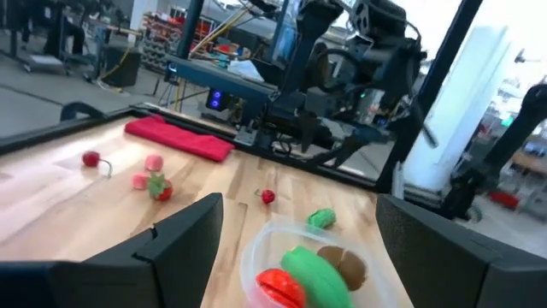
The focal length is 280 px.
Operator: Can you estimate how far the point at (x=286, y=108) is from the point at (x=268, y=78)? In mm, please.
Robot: 786 mm
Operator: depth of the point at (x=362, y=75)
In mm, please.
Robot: 425 mm
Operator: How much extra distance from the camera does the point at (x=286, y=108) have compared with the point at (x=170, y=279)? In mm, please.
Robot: 648 mm
